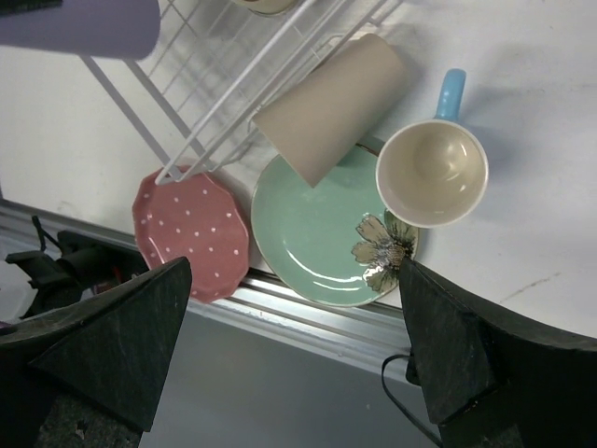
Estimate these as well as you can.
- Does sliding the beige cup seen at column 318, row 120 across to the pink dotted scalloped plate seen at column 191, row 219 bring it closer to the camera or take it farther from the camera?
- Farther.
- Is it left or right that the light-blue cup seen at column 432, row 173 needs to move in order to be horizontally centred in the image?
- Left.
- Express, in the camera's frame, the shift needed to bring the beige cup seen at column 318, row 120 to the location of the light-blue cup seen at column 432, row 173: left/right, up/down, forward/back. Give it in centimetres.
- 11.6 centimeters right, then 3.6 centimeters down, then 5.8 centimeters forward.
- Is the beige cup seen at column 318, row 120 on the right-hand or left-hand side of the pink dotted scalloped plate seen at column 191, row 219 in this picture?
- Right.
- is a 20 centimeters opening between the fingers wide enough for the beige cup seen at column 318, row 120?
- Yes.
